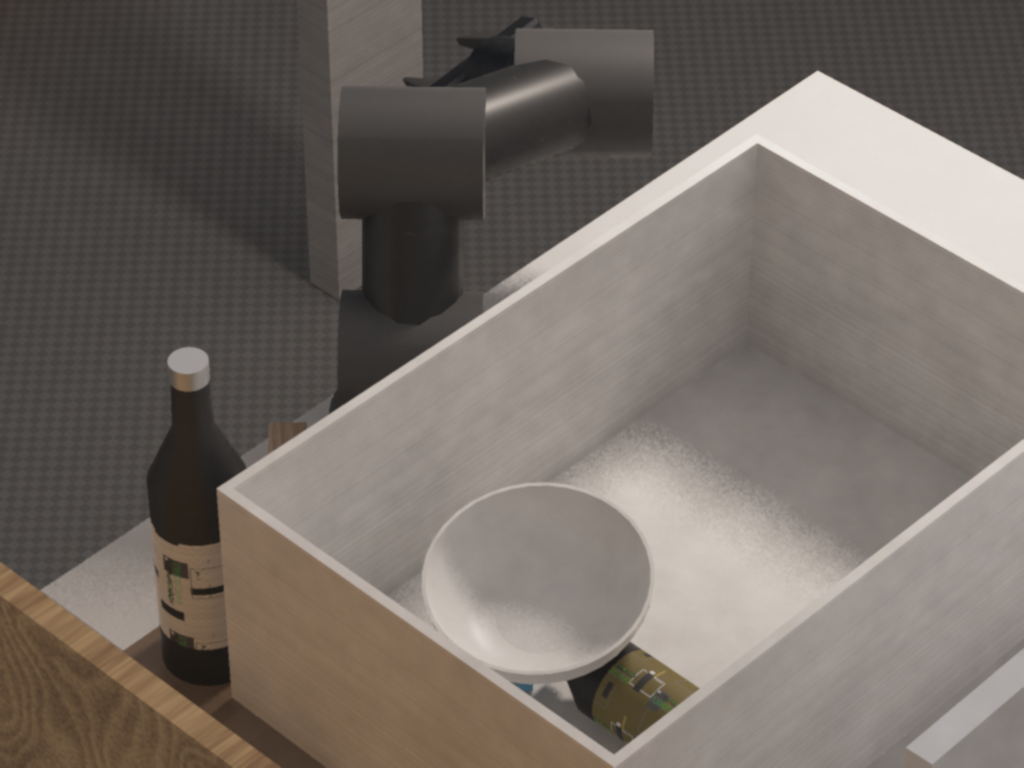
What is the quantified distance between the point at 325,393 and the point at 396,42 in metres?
0.419

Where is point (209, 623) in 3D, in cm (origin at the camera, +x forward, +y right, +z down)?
(280.3, -23.1, 18.3)

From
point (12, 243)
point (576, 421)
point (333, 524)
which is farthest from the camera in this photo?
point (12, 243)

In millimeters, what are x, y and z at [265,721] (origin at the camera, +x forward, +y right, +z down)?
(2818, -190, 260)

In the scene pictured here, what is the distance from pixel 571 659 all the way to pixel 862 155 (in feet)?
2.501

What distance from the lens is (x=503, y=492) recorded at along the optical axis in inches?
111.10

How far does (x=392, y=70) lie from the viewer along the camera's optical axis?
14.092ft

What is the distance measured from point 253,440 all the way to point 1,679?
186.3 centimetres

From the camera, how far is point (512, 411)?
292.6cm

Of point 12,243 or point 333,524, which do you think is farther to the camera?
point 12,243

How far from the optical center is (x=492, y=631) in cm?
280.3

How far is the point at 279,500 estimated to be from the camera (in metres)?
2.746

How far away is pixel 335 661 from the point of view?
269.2 cm

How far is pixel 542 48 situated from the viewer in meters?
3.060

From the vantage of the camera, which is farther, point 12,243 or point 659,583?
point 12,243

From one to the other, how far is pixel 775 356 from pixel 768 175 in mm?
186

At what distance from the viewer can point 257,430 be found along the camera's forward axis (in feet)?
13.973
